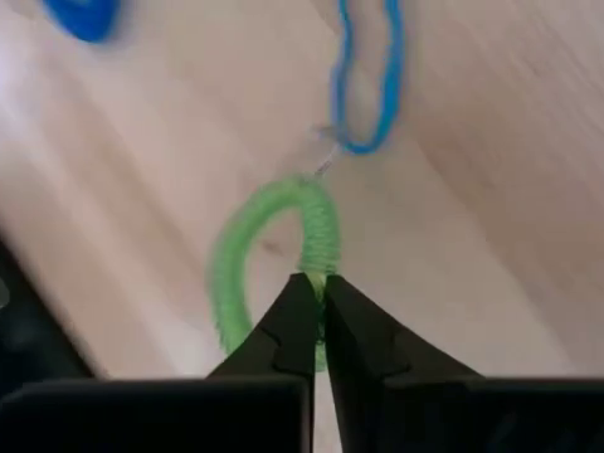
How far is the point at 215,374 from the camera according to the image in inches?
2.33

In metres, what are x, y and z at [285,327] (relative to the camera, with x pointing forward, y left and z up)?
(0.074, 0.003, -0.018)

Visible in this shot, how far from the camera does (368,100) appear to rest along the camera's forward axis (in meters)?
0.133

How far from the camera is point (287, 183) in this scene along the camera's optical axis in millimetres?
148

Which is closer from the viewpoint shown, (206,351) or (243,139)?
(243,139)

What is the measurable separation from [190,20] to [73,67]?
0.059 metres

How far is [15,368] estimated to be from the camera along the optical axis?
0.652ft

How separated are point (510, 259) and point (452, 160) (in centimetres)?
3.6

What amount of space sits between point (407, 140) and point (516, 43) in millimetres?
39

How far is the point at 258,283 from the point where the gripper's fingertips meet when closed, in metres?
0.056

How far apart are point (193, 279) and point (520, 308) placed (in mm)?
121

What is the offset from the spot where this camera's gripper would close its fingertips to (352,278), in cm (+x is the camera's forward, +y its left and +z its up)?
(3.9, -1.3, -0.1)

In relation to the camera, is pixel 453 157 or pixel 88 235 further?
pixel 88 235

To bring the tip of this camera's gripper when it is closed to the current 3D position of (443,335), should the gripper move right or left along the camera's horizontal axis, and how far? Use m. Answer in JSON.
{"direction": "right", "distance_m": 0.043}

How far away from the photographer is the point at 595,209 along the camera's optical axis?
12.2 centimetres

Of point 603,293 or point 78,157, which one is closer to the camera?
point 603,293

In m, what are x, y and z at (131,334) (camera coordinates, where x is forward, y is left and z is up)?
(0.189, 0.080, -0.051)

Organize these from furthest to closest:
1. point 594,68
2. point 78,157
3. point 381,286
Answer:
1. point 78,157
2. point 381,286
3. point 594,68

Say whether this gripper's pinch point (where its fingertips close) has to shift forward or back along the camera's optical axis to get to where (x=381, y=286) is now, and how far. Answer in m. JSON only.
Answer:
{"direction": "forward", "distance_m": 0.037}

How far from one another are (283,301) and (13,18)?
0.591 ft

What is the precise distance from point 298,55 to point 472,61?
0.054 m

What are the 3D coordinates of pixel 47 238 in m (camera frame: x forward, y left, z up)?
(0.192, 0.124, -0.006)

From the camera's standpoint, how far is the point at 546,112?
0.120 m

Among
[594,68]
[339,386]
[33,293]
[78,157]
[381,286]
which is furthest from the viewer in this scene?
[33,293]

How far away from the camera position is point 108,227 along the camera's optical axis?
178 mm

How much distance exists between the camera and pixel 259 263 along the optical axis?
0.521ft

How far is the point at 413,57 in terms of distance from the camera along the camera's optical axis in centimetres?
12.7
